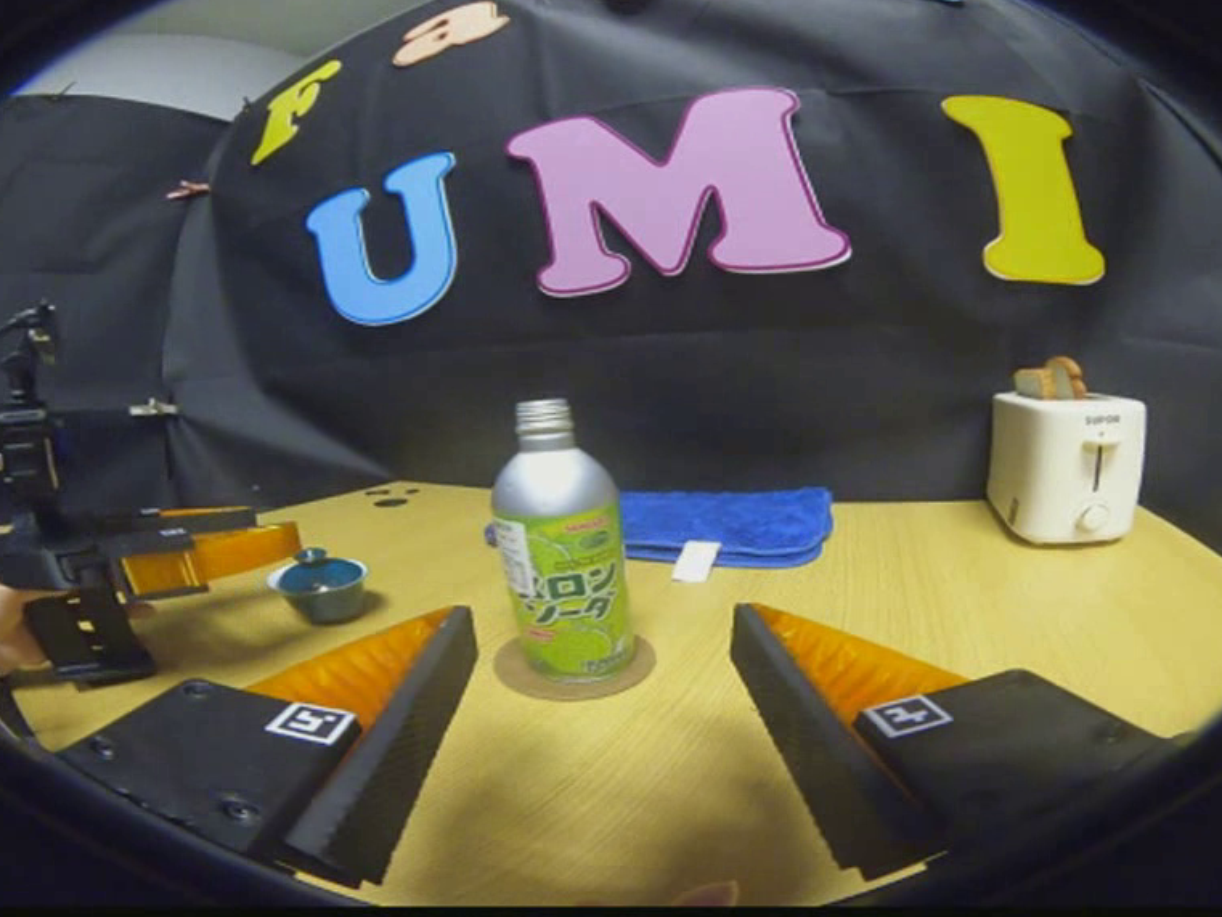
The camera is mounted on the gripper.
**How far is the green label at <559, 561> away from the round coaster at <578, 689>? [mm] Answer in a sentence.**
The segment joining the green label at <559, 561> and the round coaster at <578, 689> has a length of 94 mm.

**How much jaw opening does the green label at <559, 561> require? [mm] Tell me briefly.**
The green label at <559, 561> has a width of 58 mm.

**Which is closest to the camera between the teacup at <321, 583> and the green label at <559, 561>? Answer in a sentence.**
Comparing how far the teacup at <321, 583> and the green label at <559, 561> are from the camera, the nearer is the green label.

